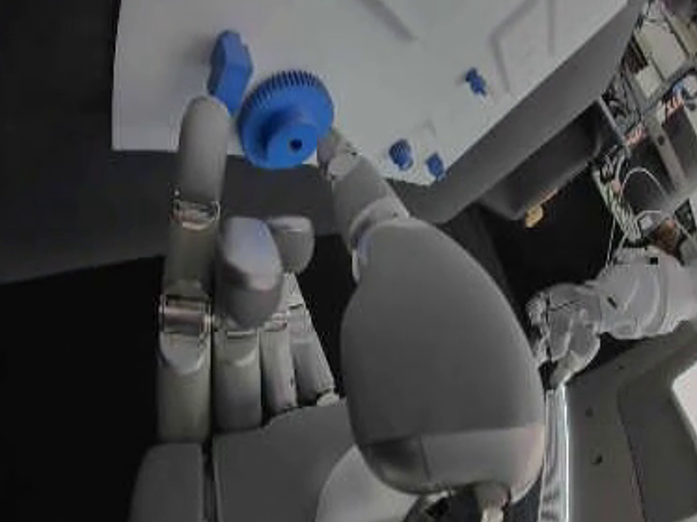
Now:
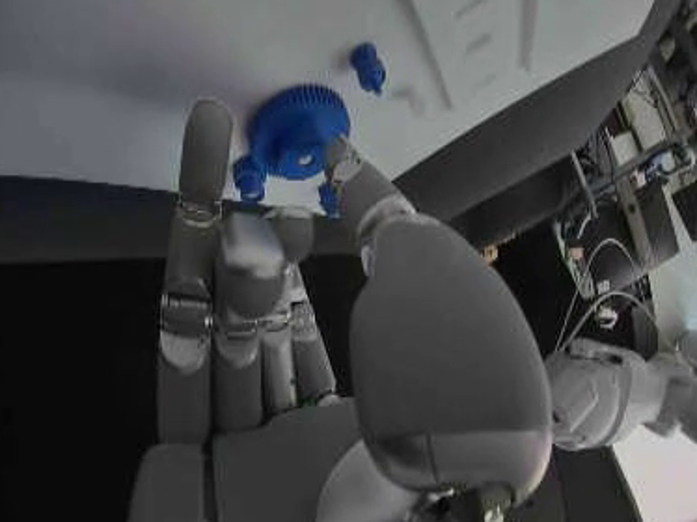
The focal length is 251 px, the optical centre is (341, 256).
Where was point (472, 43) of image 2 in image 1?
[519, 61]
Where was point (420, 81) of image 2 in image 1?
[490, 86]
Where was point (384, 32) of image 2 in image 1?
[478, 67]
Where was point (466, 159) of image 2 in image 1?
[512, 128]
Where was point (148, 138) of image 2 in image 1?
[353, 137]
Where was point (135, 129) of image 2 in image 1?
[350, 131]
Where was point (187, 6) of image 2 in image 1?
[405, 64]
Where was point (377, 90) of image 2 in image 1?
[479, 99]
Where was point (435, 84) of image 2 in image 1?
[498, 86]
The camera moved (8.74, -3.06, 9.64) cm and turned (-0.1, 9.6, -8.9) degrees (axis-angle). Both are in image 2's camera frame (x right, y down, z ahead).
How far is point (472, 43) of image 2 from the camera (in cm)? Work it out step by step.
Same point in image 1: (519, 61)
Lens distortion: too large to triangulate
Depth ≈ 11.0 cm
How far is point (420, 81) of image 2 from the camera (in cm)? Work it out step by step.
Same point in image 1: (490, 86)
Lens distortion: too large to triangulate
Depth ≈ 13.8 cm
